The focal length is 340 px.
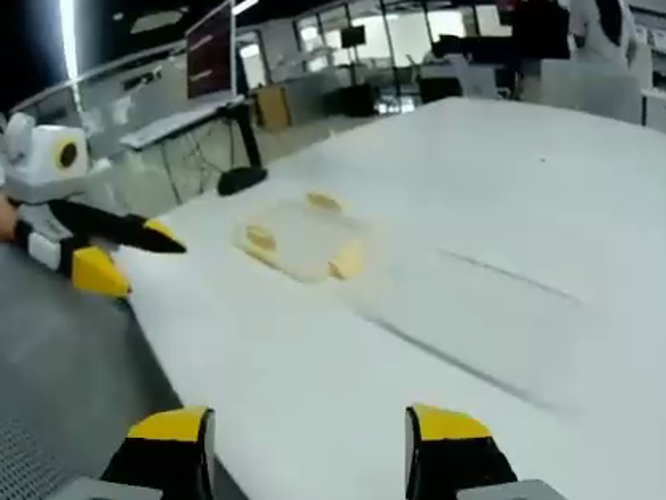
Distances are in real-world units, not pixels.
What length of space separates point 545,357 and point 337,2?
241.54 inches

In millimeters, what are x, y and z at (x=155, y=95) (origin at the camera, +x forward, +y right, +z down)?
(4305, -2683, -2404)

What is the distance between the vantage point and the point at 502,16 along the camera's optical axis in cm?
222.2

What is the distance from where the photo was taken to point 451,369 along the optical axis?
0.212m

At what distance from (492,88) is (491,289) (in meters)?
3.551

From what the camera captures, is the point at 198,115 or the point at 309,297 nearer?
the point at 309,297

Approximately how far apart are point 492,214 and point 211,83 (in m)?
0.699

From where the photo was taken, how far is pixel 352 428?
0.617 ft

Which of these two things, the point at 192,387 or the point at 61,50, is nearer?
the point at 192,387

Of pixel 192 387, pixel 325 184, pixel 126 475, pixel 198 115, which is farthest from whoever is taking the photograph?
pixel 198 115

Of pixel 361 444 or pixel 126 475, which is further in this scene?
pixel 361 444

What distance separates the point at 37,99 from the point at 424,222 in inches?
237.62

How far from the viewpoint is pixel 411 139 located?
2.262 ft

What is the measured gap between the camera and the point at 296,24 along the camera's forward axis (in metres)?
4.877

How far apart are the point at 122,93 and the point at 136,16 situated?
1.258 m

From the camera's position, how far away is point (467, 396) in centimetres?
19.1

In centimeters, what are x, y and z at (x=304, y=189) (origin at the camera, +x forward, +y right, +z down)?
(53.4, -4.5, -9.7)

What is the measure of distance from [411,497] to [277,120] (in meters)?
5.024

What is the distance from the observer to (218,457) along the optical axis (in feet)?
0.584

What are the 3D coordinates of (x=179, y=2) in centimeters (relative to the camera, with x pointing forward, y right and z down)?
(360.7, -216.1, -365.7)

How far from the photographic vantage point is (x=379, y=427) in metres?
0.186

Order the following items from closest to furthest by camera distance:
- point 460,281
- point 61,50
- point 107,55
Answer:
point 460,281 → point 61,50 → point 107,55

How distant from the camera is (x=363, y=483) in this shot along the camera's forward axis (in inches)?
6.16
